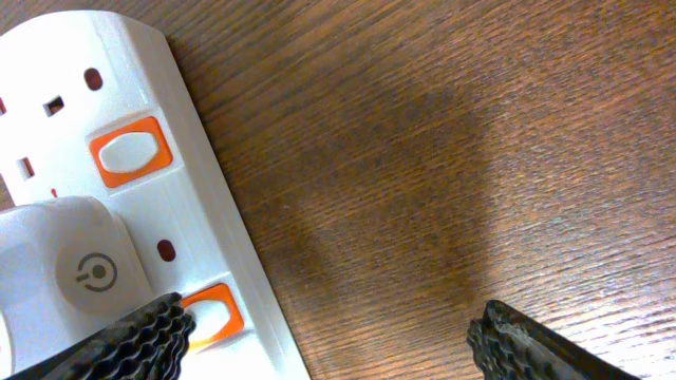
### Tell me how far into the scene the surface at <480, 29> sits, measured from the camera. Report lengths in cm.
9.6

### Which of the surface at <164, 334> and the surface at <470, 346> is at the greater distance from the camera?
surface at <470, 346>

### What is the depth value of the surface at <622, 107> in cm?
8.8

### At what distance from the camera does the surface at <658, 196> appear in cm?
8.8

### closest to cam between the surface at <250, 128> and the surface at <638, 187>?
surface at <638, 187>

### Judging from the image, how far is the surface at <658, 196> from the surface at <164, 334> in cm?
13.0

